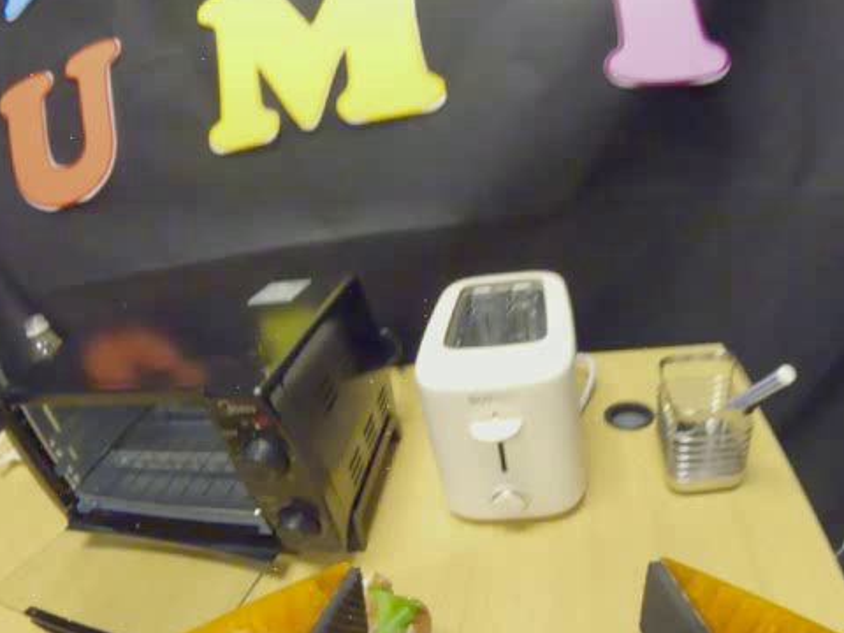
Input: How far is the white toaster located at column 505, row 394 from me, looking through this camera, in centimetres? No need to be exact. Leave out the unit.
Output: 43
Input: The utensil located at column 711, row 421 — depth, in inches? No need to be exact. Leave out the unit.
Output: 19
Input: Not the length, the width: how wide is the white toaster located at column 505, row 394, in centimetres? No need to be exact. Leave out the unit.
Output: 13
